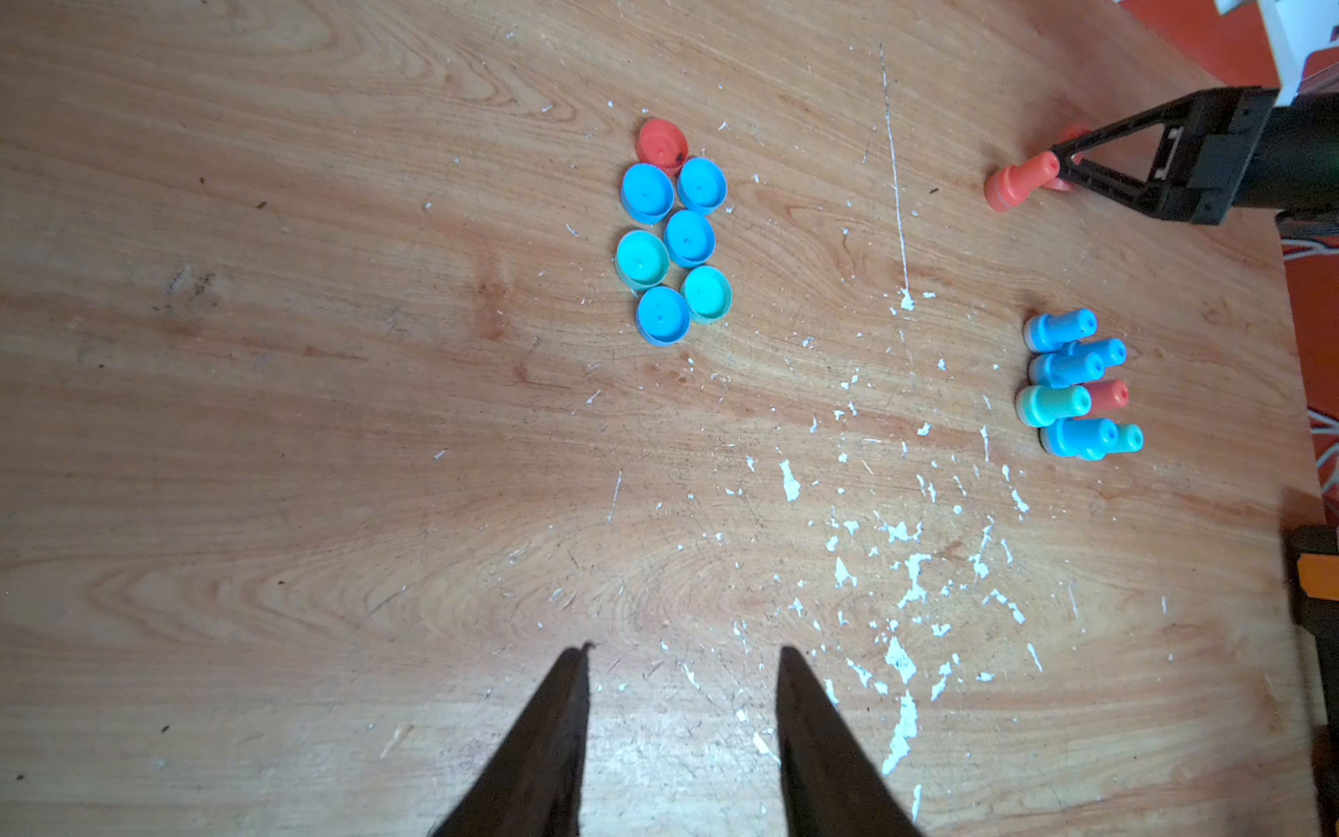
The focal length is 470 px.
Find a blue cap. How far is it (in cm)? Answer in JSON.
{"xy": [699, 178], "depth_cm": 25.0}
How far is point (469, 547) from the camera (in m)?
0.189
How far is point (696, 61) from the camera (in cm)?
26.5
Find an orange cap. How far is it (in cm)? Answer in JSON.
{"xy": [1015, 181], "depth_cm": 32.4}
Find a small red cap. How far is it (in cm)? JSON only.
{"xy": [662, 144], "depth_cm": 24.5}
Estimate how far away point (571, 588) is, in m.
0.200
